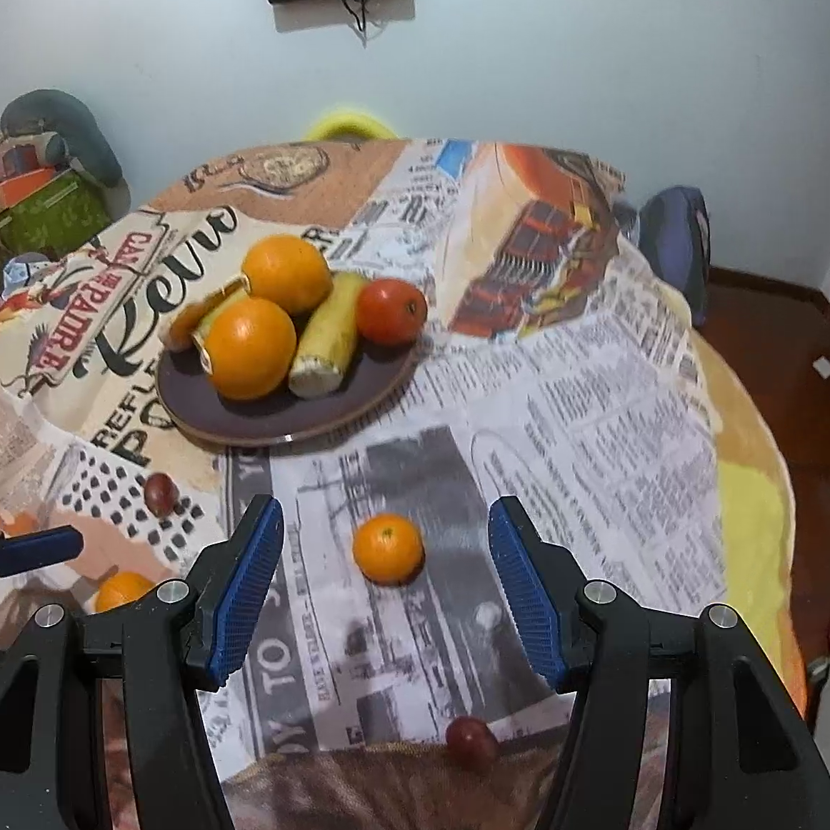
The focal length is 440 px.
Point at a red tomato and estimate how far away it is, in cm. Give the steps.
Location: (389, 307)
Endpoints: (356, 312), (426, 312)
Apparent span = 426 − 356 = 70 px
Physical span ≈ 4.7 cm
Distance = focal length × physical span / apparent span = 440 × 4.7 / 70 = 29.5 cm
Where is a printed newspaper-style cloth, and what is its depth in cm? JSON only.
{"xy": [556, 388], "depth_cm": 28.0}
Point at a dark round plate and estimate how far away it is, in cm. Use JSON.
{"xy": [278, 417], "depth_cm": 27.9}
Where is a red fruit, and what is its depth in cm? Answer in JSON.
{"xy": [473, 743], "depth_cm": 14.0}
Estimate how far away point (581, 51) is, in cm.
89.2
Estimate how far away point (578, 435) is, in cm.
25.8
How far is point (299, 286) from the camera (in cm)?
29.0
